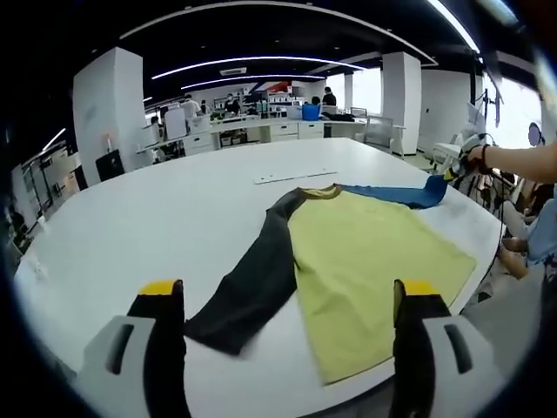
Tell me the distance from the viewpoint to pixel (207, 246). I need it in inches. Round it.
14
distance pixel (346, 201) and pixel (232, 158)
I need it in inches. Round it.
24
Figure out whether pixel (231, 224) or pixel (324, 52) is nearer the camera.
pixel (231, 224)
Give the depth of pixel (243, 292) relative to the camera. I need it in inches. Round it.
10
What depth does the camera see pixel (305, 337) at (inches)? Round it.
8
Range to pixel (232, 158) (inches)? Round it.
34
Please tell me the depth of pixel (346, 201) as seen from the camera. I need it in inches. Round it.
18
